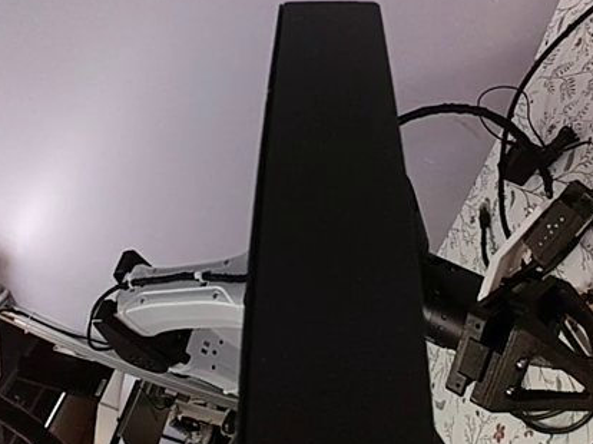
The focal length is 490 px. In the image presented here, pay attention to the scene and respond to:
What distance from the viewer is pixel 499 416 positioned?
0.435 m

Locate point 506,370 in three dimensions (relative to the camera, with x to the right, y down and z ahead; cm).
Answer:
(12.3, 9.0, 26.4)

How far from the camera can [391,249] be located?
2.91 inches

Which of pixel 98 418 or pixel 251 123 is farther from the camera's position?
pixel 98 418

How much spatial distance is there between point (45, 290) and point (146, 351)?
1.726 ft

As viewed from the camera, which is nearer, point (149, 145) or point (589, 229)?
point (589, 229)

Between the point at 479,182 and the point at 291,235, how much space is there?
0.649m

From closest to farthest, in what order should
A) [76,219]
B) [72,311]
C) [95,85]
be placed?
[95,85] < [76,219] < [72,311]

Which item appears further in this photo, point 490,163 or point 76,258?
point 76,258

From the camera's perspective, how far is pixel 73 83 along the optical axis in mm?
705

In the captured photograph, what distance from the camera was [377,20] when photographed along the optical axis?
0.111m

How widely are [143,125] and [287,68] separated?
68.6 cm

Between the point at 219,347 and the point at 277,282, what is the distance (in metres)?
0.521

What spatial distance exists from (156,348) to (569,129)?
49.8cm

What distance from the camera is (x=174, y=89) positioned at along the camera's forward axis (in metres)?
0.706

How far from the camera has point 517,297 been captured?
283 millimetres

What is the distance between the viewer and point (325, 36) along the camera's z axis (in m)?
0.107

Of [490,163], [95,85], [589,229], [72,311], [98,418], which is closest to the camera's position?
[589,229]

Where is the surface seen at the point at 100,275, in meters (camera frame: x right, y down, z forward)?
(-0.367, 0.104, 0.867)

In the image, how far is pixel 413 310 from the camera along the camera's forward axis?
0.224 ft

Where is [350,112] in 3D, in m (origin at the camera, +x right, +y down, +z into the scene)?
(0.010, -0.021, 0.092)

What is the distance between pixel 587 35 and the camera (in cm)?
47.4

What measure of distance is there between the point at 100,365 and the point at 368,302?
106.3cm
